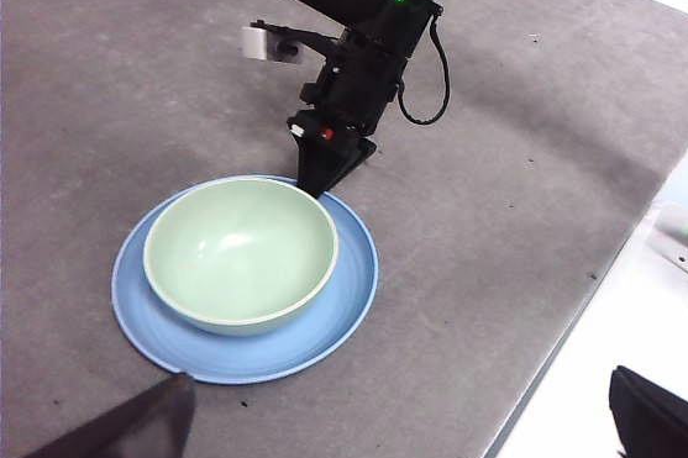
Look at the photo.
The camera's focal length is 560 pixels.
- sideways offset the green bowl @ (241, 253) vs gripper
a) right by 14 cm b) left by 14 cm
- b) left by 14 cm
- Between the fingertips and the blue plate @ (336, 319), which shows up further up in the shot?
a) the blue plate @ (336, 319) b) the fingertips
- a) the blue plate @ (336, 319)
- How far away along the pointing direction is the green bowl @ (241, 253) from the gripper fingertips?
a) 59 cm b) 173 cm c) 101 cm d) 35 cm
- d) 35 cm
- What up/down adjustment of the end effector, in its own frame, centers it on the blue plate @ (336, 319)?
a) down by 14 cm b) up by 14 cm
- a) down by 14 cm
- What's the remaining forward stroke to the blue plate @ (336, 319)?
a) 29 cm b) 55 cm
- a) 29 cm
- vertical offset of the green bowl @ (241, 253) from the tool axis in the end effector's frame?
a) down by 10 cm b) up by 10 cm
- a) down by 10 cm
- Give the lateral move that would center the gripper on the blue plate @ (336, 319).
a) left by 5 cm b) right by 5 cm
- a) left by 5 cm
